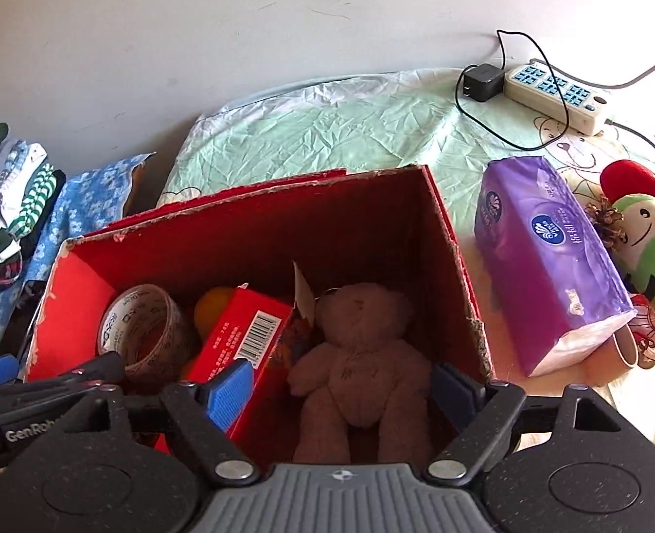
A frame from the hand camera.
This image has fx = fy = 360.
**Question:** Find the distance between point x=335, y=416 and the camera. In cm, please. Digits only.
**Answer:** 22.8

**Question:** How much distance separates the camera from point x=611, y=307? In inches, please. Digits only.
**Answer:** 6.6

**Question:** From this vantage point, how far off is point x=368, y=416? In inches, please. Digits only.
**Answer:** 8.8

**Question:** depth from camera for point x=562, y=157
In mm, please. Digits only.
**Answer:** 371

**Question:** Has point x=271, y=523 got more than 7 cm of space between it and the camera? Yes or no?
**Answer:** no

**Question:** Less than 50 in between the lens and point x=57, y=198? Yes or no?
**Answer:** yes

